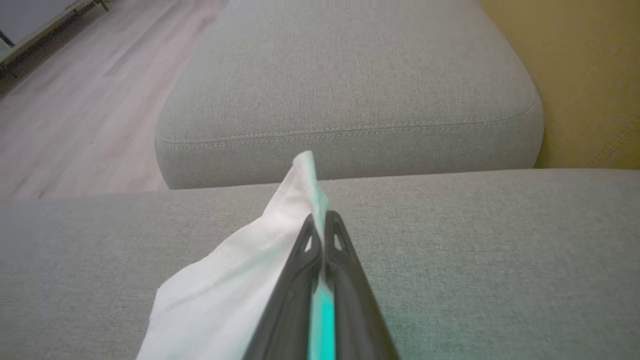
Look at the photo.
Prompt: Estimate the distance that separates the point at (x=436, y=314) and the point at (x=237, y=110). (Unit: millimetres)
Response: 308 mm

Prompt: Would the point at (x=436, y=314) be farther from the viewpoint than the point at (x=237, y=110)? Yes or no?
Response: no

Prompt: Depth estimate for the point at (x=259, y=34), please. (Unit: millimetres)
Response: 390 mm

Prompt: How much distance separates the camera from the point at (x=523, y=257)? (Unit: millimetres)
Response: 145 mm

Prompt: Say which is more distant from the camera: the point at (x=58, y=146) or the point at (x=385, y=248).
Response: the point at (x=58, y=146)

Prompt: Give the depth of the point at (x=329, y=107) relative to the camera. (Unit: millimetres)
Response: 295 mm

